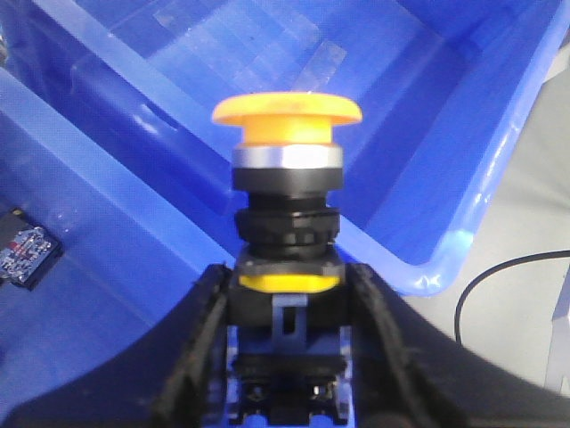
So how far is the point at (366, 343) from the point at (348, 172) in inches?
13.1 inches
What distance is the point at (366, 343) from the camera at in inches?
3.7 inches
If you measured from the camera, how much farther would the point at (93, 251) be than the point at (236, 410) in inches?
6.3 inches
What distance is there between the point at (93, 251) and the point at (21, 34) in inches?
5.2 inches
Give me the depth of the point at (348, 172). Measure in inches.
16.5 inches
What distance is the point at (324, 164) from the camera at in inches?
4.1 inches
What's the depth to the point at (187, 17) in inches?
17.5 inches
